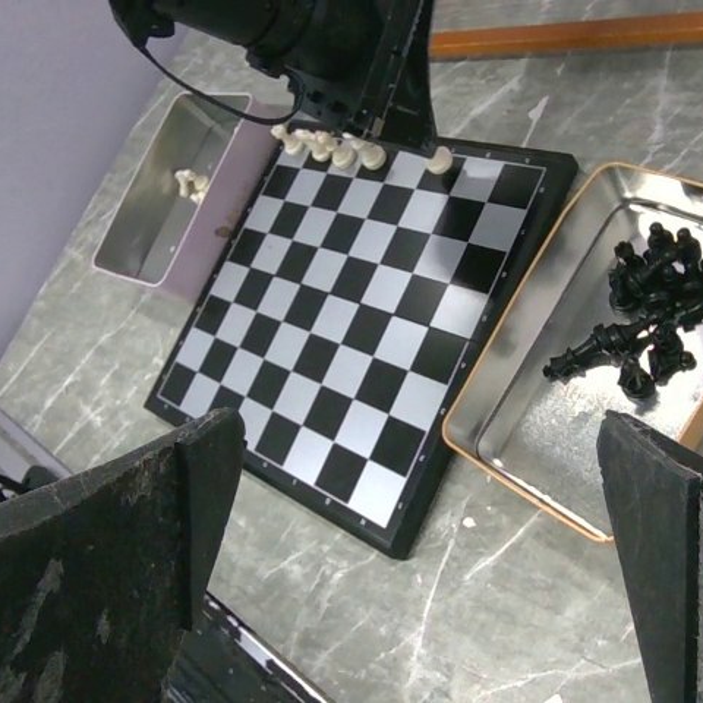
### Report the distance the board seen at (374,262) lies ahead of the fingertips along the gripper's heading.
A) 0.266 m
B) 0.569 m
A

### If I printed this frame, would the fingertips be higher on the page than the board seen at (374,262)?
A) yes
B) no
B

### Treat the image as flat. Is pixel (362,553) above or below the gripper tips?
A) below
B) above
A

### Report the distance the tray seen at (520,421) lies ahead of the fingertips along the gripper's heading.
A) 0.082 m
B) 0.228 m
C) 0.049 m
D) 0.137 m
D

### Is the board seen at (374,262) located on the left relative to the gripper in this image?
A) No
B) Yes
B

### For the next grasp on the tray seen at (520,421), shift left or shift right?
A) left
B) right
B

